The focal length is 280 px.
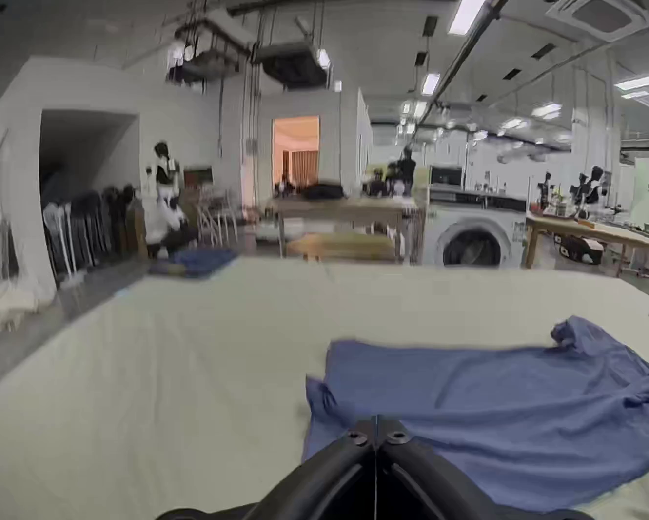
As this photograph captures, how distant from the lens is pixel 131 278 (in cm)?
282.5

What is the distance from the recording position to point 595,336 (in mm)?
360

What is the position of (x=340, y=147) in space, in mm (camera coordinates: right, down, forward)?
(285, -2548, 6019)

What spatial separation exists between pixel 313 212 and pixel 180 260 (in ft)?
2.822

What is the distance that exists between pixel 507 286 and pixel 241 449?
821 mm

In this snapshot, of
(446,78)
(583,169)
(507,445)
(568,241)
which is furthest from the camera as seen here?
(446,78)

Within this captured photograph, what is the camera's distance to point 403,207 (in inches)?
58.32

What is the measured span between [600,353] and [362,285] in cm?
60.2

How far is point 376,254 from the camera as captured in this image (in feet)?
5.292

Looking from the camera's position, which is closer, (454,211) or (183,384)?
(183,384)

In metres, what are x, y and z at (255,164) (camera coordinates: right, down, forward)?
(-1.650, -2.247, 6.259)

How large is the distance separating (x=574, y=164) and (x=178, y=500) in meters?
7.774

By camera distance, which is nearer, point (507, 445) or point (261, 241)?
point (507, 445)

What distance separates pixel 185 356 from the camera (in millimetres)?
436

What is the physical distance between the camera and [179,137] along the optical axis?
15.609 ft

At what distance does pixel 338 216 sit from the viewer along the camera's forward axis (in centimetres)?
157.9

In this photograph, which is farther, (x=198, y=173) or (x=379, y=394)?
(x=198, y=173)

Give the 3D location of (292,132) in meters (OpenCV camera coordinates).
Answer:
(-0.845, -3.060, 6.282)

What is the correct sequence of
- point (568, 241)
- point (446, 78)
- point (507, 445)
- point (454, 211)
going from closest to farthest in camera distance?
point (507, 445)
point (454, 211)
point (568, 241)
point (446, 78)

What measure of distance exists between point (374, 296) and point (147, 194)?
11.848 feet

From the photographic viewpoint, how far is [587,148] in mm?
4028

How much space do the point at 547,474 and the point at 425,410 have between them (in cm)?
17.4

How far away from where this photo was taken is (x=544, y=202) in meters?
5.010
